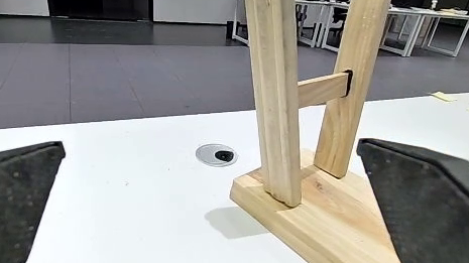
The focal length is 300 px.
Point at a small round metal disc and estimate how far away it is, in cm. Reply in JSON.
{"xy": [212, 154], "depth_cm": 44.3}
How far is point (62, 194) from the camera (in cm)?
33.2
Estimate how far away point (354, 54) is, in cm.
30.7
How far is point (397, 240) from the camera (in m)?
0.079
